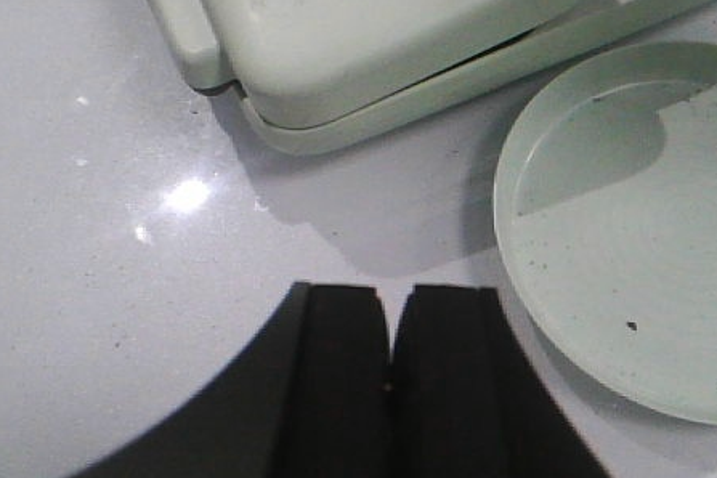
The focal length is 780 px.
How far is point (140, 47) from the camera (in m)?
0.439
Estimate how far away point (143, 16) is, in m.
0.450
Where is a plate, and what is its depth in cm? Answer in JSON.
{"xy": [703, 210], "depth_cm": 37.1}
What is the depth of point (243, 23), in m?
0.325
